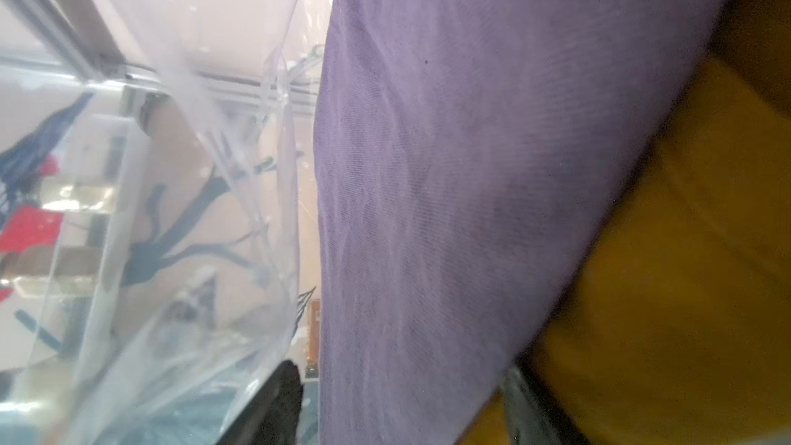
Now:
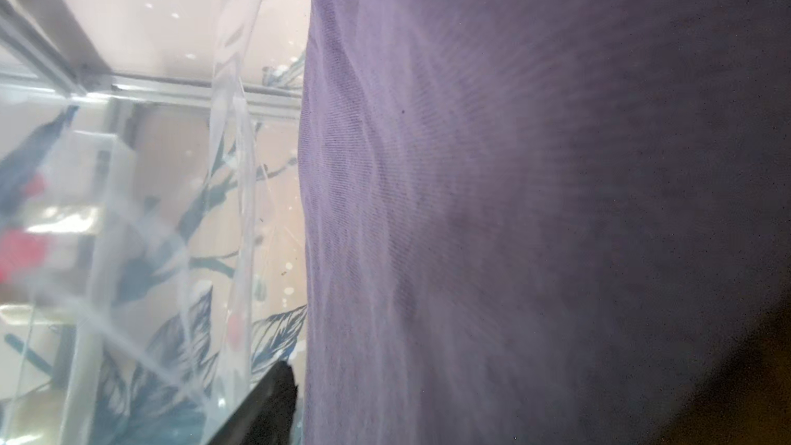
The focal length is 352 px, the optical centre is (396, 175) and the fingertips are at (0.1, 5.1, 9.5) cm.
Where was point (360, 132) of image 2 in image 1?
[380, 98]
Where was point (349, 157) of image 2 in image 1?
[368, 123]
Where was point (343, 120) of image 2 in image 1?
[364, 91]
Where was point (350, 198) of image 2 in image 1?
[367, 160]
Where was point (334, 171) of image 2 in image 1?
[352, 139]
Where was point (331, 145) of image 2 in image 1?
[350, 116]
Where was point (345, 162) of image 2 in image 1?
[364, 129]
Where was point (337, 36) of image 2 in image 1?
[361, 17]
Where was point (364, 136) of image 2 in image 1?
[384, 101]
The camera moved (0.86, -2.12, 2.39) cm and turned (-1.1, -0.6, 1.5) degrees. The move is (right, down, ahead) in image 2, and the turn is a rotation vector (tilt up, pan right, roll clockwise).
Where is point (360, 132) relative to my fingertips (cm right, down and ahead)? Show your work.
In image 1: (380, 98)
Lens distortion: small, but non-square pixels can throw off triangulation
Estimated depth ≈ 12.0 cm
Right of the camera = (x - centre x) × depth / focal length = (360 - 396) × 12.0 / 352 = -1.2 cm
Down from the camera = (y - centre y) × depth / focal length = (132 - 175) × 12.0 / 352 = -1.5 cm
Offset = (right, down, depth) - fingertips = (-1.2, -1.5, 12.0) - (0.1, 5.1, 9.5) = (-1.3, -6.6, 2.5) cm
If I closed now, would that point be between the fingertips? no
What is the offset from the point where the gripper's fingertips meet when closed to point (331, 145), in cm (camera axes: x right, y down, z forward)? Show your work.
In image 1: (350, 116)
Lens distortion: small, but non-square pixels can throw off triangulation
Estimated depth ≈ 14.9 cm
Right of the camera = (x - centre x) × depth / focal length = (331 - 396) × 14.9 / 352 = -2.8 cm
Down from the camera = (y - centre y) × depth / focal length = (145 - 175) × 14.9 / 352 = -1.3 cm
Offset = (right, down, depth) - fingertips = (-2.8, -1.3, 14.9) - (0.1, 5.1, 9.5) = (-2.9, -6.4, 5.4) cm
If I closed now, would that point be between the fingertips? no
